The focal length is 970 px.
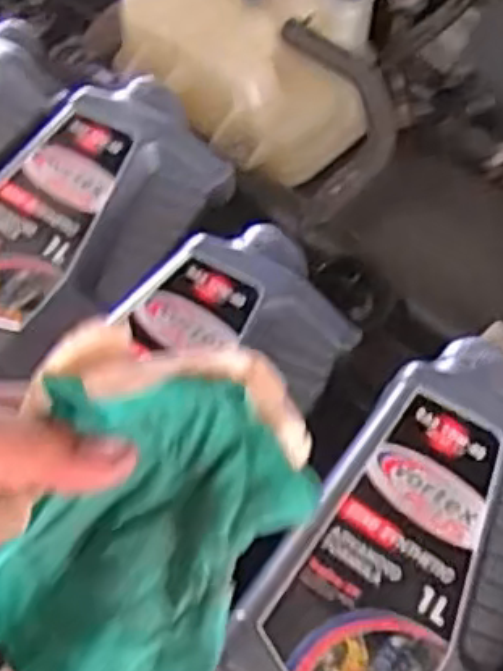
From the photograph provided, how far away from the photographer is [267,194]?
2.096ft

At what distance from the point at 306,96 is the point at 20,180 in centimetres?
20.5

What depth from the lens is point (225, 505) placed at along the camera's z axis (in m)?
0.331

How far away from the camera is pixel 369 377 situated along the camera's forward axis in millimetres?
591

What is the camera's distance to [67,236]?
55.9 centimetres

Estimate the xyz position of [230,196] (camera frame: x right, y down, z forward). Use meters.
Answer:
(-0.014, -0.087, 0.616)

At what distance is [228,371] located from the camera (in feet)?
1.027

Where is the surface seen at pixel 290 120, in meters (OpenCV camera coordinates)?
(0.024, -0.142, 0.652)

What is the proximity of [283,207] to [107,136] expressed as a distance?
4.78 inches

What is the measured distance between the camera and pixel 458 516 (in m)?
0.462

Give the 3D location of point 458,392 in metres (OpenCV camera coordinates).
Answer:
(0.102, 0.029, 0.493)

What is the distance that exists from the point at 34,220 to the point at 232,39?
0.221m

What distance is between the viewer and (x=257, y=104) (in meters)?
0.663

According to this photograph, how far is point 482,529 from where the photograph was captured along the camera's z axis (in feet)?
1.514

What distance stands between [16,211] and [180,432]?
0.910ft

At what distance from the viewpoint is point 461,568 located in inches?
17.74
